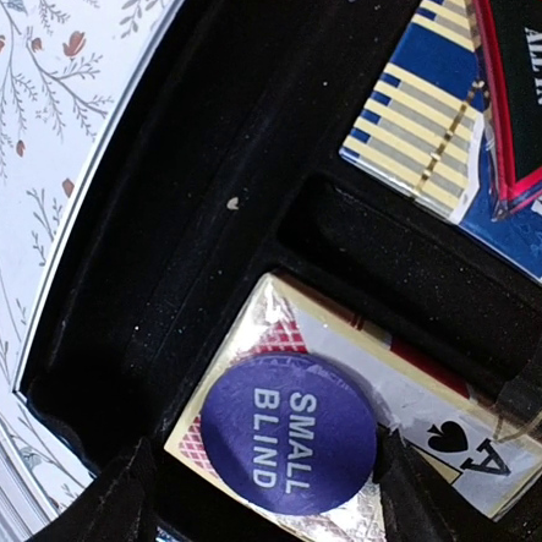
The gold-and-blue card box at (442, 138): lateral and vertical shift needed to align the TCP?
right by 4.0 cm, up by 7.3 cm
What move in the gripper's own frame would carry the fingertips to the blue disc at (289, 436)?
right by 0.6 cm, up by 0.4 cm, forward by 0.4 cm
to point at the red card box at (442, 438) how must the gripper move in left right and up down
right by 4.3 cm, up by 0.7 cm
